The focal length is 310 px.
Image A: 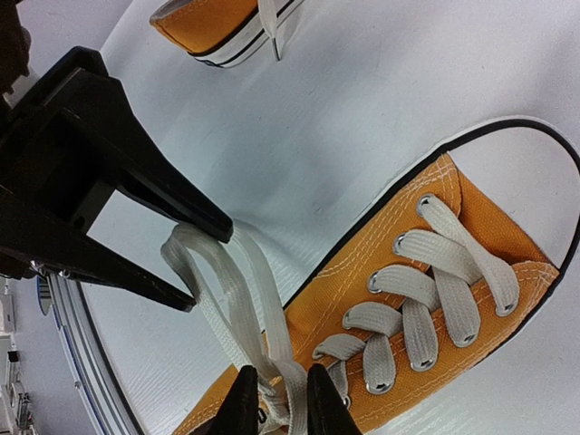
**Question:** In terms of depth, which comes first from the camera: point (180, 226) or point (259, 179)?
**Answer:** Point (180, 226)

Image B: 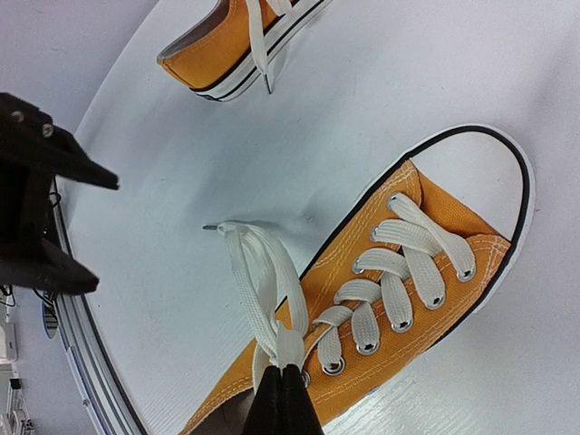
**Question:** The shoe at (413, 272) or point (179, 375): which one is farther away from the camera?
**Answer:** Point (179, 375)

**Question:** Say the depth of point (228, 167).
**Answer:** 25.4cm

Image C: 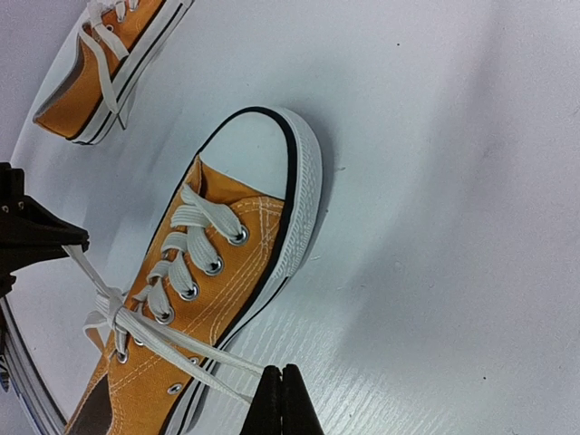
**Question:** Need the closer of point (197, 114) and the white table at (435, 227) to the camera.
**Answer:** The white table at (435, 227)

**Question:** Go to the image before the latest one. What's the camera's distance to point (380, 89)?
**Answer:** 19.6cm

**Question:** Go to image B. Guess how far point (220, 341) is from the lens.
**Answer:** 22.6cm

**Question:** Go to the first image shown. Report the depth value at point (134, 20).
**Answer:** 37.2cm

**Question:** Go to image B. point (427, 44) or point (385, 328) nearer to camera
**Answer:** Point (385, 328)

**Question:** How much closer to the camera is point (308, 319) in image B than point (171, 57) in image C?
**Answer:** 11.8cm

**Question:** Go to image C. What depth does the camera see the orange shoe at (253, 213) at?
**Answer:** 13.7cm

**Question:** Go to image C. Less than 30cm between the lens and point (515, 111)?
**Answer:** Yes

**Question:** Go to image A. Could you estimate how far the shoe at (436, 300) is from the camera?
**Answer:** 9.4cm

